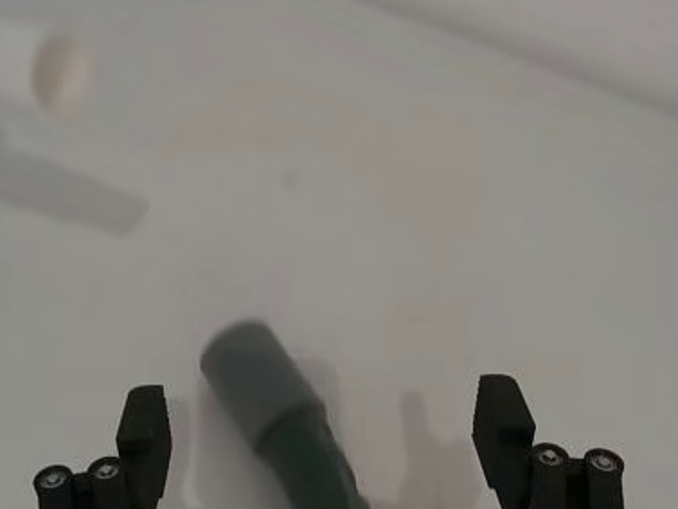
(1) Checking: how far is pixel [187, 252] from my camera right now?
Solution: 29.0 cm from the camera.
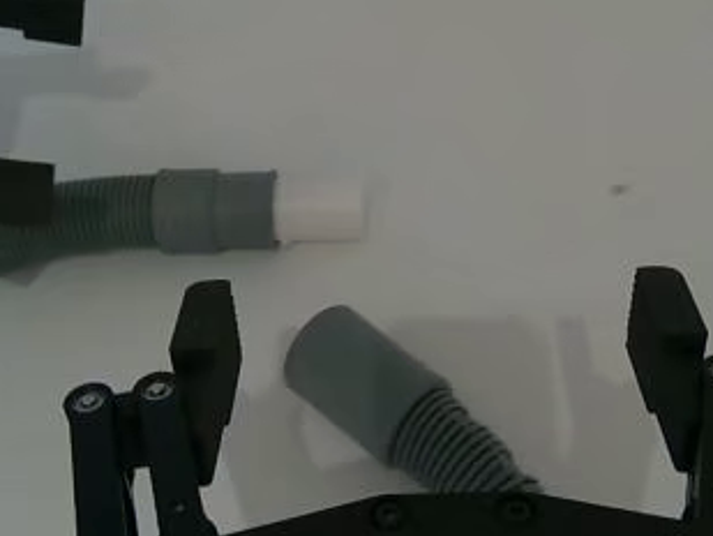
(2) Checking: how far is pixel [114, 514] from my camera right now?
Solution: 13.8 cm from the camera.
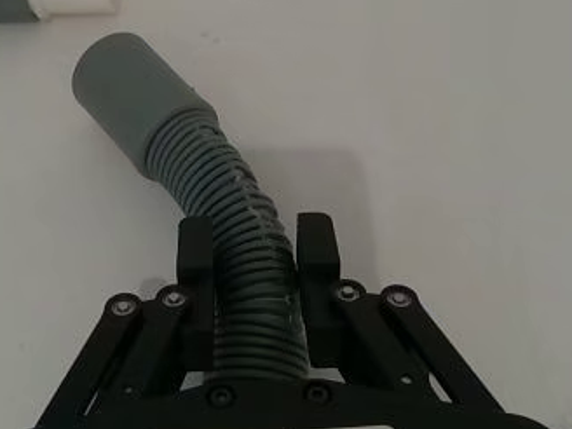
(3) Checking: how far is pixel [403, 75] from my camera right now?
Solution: 22.3 cm from the camera.
